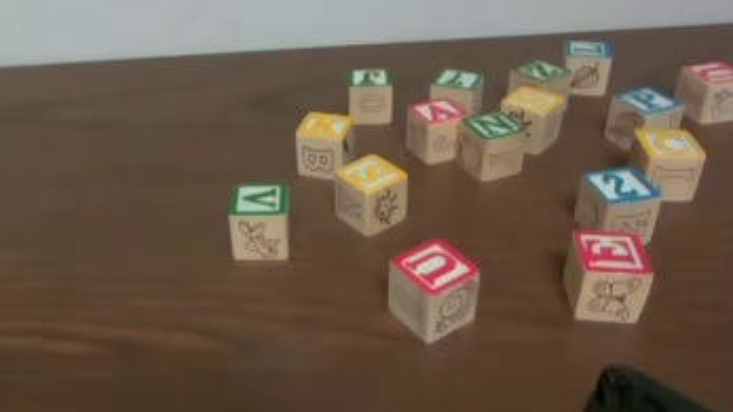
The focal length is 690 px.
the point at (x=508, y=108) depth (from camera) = 45.5 cm
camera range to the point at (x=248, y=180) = 43.3 cm
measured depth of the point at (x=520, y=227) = 39.9 cm
